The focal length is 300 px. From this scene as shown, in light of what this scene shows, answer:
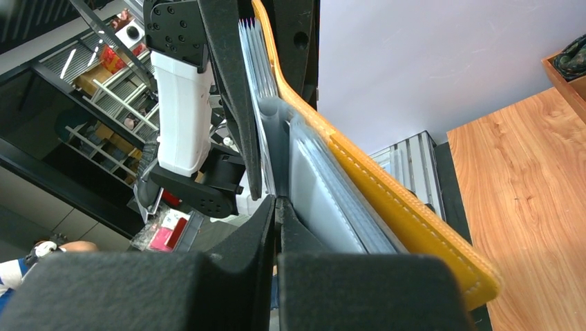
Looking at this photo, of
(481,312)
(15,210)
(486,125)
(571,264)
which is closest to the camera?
(571,264)

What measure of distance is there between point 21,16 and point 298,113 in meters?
4.448

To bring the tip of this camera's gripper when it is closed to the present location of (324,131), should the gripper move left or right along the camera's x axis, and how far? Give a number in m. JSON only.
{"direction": "right", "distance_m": 0.017}

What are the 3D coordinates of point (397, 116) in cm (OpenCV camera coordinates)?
(24.0, -10.7, 66.5)

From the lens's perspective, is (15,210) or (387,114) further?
(15,210)

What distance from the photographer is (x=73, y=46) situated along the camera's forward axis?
3.625m

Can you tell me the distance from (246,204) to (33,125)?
4306 millimetres

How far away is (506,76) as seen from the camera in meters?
0.553

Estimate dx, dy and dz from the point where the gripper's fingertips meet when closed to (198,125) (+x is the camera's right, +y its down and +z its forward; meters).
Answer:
(-0.101, -0.065, 0.199)

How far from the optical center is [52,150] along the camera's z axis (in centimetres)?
367.3

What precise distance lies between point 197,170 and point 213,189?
0.034 metres

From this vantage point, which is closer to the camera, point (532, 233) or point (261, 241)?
point (261, 241)

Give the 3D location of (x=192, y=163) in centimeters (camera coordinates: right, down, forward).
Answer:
(-12.7, -0.1, 38.7)

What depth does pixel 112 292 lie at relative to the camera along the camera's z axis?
3.1 cm

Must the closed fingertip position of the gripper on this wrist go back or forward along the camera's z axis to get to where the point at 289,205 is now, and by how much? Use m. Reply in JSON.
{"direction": "back", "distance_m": 0.022}

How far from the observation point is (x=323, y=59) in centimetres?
60.7

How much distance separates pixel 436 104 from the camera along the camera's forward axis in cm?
62.4

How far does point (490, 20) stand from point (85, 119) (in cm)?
443.4

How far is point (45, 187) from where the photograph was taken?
11.133 feet

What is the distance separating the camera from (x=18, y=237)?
3445 millimetres

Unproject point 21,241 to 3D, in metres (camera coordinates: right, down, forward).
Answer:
(-3.156, 0.911, 3.461)

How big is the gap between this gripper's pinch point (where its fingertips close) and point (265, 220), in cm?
4.2

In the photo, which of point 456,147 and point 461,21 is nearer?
point 461,21

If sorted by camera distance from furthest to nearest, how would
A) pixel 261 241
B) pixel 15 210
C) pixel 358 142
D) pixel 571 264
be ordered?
pixel 15 210 > pixel 358 142 > pixel 571 264 > pixel 261 241

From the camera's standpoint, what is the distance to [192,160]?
1.258ft

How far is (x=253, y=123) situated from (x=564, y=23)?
60.7 cm

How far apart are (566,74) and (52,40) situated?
465.2 cm
